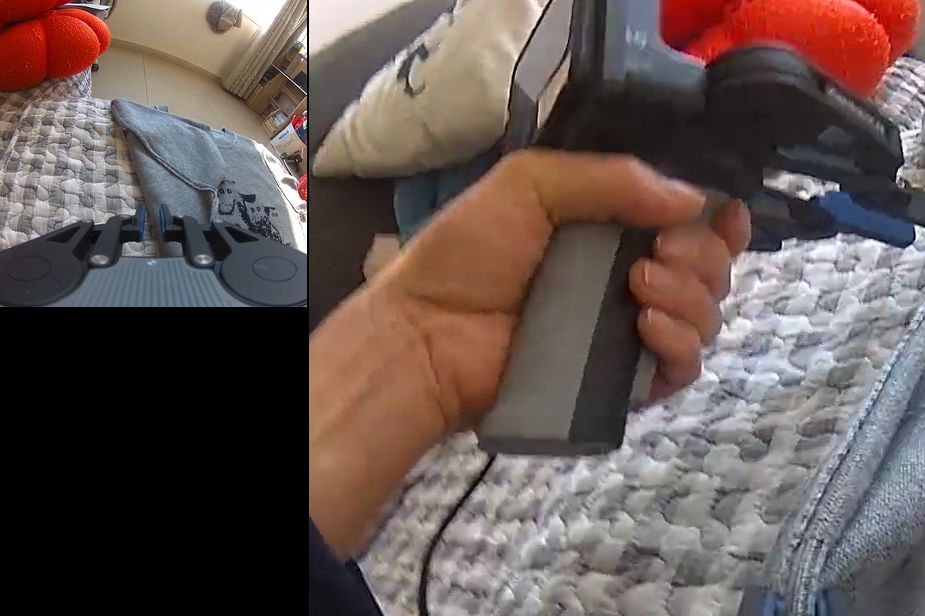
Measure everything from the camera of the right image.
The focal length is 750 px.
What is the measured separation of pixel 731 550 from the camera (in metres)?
0.26

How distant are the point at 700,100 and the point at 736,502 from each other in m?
0.15

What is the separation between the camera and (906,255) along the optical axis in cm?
34.6

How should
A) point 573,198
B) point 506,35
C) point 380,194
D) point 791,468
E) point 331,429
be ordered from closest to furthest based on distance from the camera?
point 331,429 < point 573,198 < point 791,468 < point 506,35 < point 380,194

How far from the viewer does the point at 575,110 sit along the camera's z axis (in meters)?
0.24

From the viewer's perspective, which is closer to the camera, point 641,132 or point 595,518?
point 641,132

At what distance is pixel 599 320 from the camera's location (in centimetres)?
22.5

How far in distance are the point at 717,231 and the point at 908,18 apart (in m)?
0.49

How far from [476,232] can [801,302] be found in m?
0.20

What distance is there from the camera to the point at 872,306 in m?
0.33

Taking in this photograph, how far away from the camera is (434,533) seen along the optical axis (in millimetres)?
450

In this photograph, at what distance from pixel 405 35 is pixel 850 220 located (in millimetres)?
950

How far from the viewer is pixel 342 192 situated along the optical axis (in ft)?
2.85

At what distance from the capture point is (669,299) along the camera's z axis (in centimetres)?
23.4

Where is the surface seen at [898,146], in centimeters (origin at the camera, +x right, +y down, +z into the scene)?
(11.0, -6.8, 28.2)

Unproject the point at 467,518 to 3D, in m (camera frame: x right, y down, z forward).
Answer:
(-0.093, 0.122, 0.434)

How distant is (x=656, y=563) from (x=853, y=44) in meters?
0.46

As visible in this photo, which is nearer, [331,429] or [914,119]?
[331,429]

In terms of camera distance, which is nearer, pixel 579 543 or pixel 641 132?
pixel 641 132

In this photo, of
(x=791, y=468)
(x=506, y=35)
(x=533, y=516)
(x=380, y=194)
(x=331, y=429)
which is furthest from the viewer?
(x=380, y=194)

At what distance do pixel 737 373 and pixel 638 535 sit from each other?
9.7 centimetres

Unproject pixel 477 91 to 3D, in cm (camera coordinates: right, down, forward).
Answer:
(-13.6, -20.2, 66.9)

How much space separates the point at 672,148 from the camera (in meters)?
0.25
